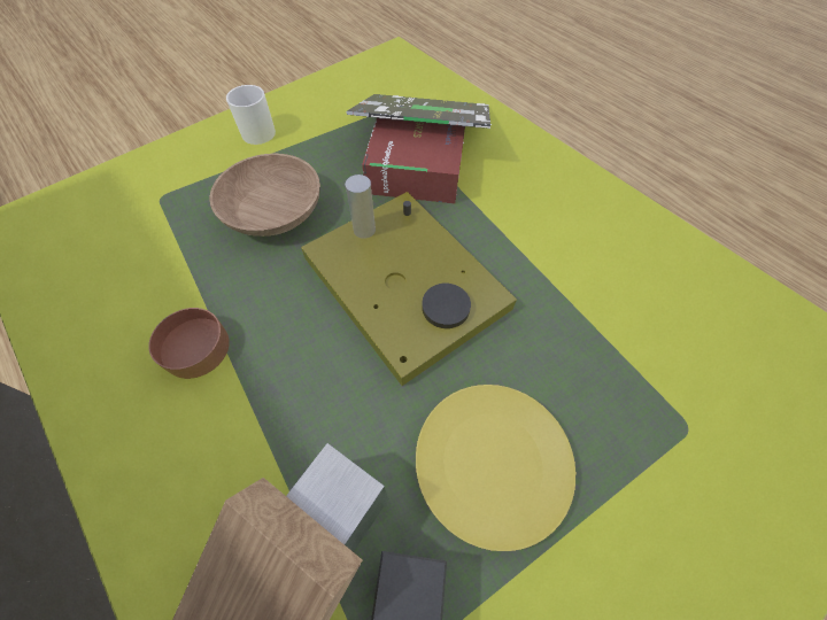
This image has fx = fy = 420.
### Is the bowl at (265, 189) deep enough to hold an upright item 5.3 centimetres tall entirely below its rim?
No.

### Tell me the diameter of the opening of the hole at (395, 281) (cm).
2.2 centimetres.

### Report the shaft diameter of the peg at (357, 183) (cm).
2.5 centimetres.

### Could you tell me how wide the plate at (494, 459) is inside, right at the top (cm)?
12.9 centimetres.

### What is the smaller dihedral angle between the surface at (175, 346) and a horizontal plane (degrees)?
0°.

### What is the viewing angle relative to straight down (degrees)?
31°.

